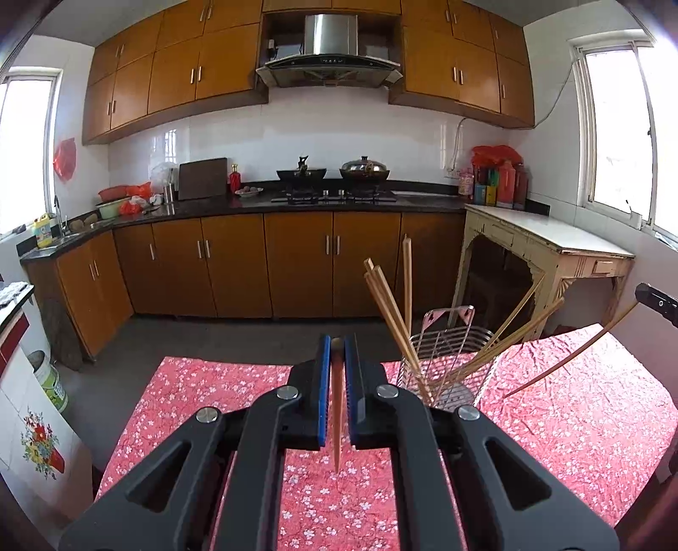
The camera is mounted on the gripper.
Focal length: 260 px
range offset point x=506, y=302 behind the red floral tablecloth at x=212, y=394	736 millimeters
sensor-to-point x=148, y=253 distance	1338 millimeters
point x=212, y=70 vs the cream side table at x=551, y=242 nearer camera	the cream side table at x=551, y=242
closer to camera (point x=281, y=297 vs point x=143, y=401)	point x=143, y=401
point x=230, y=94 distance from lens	1212 millimeters
